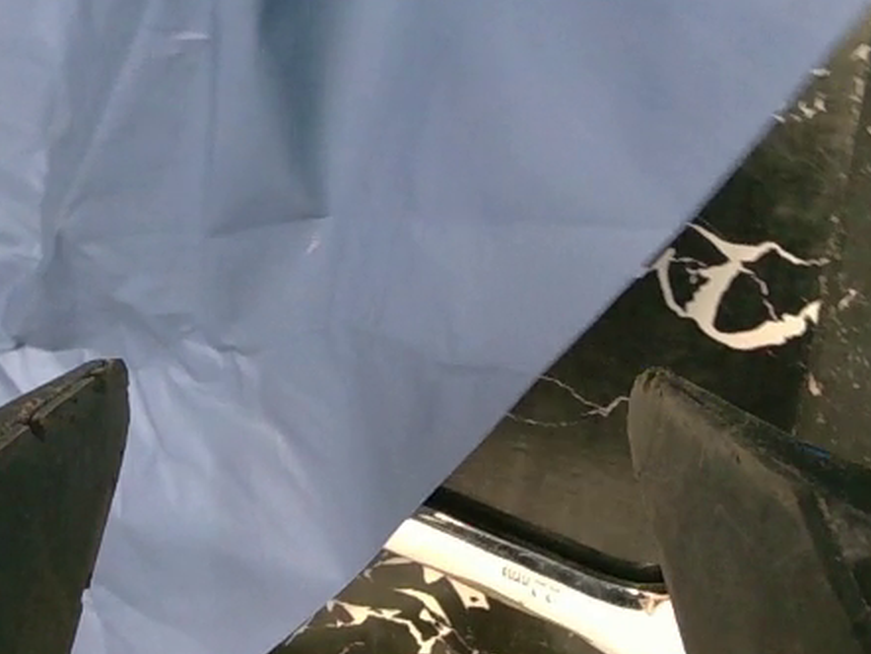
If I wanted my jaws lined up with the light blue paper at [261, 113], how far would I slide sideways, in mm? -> 33 left
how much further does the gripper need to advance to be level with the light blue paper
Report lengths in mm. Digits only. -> 104
